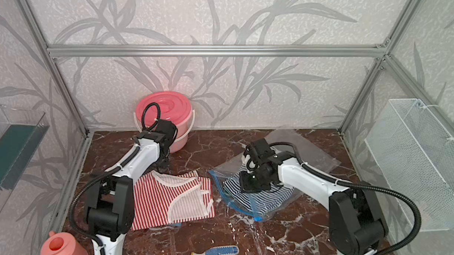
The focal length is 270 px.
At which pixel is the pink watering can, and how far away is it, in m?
(61, 252), 0.765 m
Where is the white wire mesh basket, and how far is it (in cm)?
(447, 188), 61.5 cm
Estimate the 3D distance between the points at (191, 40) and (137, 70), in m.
0.243
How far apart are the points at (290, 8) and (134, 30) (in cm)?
51.5
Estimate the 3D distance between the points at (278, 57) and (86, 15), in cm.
67.7
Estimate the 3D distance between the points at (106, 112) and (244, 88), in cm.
60.8
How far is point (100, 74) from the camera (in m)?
1.053
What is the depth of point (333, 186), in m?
0.559
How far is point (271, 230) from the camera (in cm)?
93.2
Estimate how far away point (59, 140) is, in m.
1.084
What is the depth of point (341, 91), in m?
1.125
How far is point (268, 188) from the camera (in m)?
0.884
